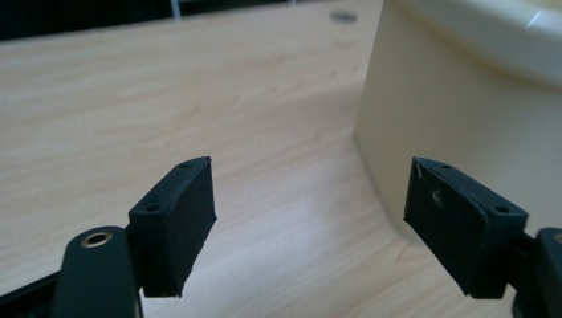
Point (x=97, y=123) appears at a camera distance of 27.5 centimeters.
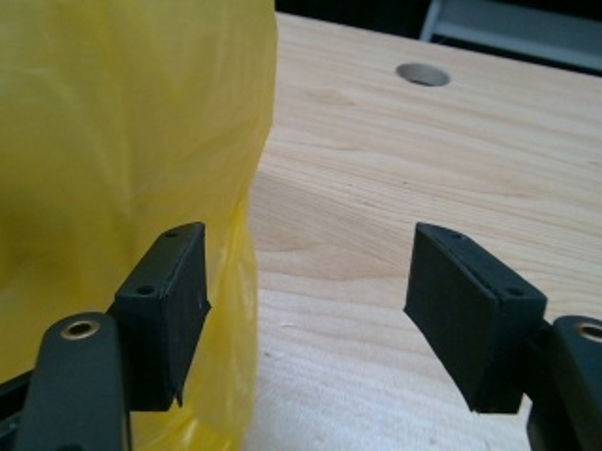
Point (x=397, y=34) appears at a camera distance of 182.0 centimeters.
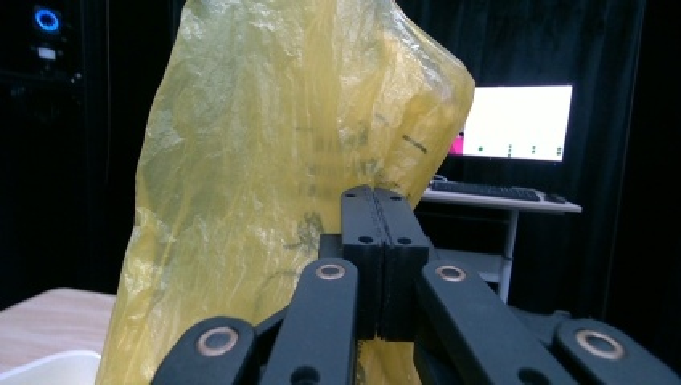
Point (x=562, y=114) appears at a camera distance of 150.5 centimeters.
